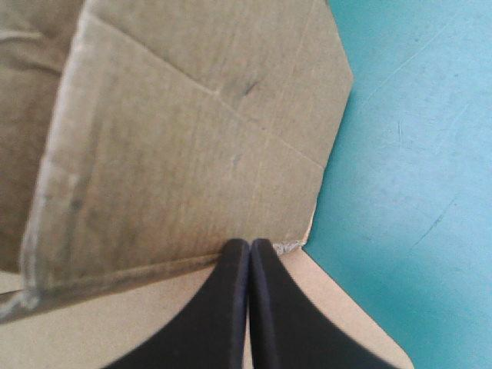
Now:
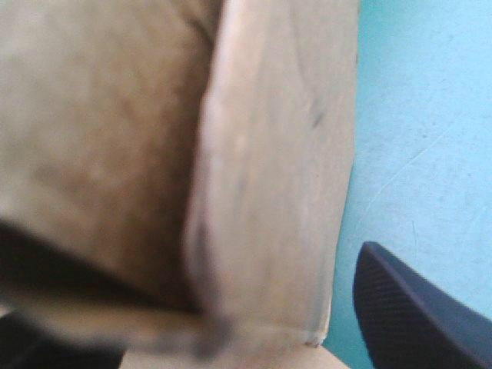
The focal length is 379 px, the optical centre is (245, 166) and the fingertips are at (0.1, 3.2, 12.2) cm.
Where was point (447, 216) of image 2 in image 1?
[430, 115]
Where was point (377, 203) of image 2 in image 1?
[367, 106]
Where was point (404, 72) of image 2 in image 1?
out of view
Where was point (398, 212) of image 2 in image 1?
[386, 114]
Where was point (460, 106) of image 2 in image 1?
[454, 7]
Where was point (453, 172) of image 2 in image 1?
[440, 73]
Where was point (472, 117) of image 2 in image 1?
[465, 17]
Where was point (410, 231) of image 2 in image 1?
[395, 130]
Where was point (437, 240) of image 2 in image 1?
[419, 138]
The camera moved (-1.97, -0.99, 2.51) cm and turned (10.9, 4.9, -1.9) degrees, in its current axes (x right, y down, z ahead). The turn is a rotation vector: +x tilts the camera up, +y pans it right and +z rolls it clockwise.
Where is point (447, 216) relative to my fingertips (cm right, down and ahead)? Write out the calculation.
In image 1: (430, 115)
Lens distortion: small
Corrected for the turn = (430, 115) rotated by (-10.9, -4.9, 1.9) degrees = (391, 193)
Shift in x = 391 - 447 = -56 px
Pixels from centre = 391 - 245 = 146 px
Depth = (focal length * move right - pixels from centre * move ahead) / shift = (379 * (-1.97) - 146 * 2.51) / (-56) = (-746.63 - 366.46) / (-56) = -1113.09 / (-56) = 19.9 cm
Right of the camera: about 10.5 cm
Down from the camera: about 2.6 cm
Offset = (right, down, depth) - fingertips = (10.5, 2.6, 19.9) - (0.1, 3.2, 12.2) = (10.4, -0.6, 7.7) cm
Between the fingers? no
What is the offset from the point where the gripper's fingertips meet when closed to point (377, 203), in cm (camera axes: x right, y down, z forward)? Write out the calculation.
In image 1: (367, 106)
Lens distortion: small
Corrected for the turn = (367, 106) rotated by (-10.9, -4.9, 1.9) degrees = (332, 183)
Shift in x = 332 - 377 = -45 px
Pixels from centre = 332 - 245 = 87 px
Depth = (focal length * move right - pixels from centre * move ahead) / shift = (379 * (-1.97) - 87 * 2.51) / (-45) = (-746.63 - 218.37) / (-45) = -965 / (-45) = 21.4 cm
Right of the camera = (x - centre x) * depth / focal length = (377 - 245) * 21.4 / 379 = 7.5 cm
Down from the camera = (y - centre y) * depth / focal length = (203 - 166) * 21.4 / 379 = 2.1 cm
Offset = (right, down, depth) - fingertips = (7.5, 2.1, 21.4) - (0.1, 3.2, 12.2) = (7.4, -1.1, 9.2) cm
Between the fingers? no
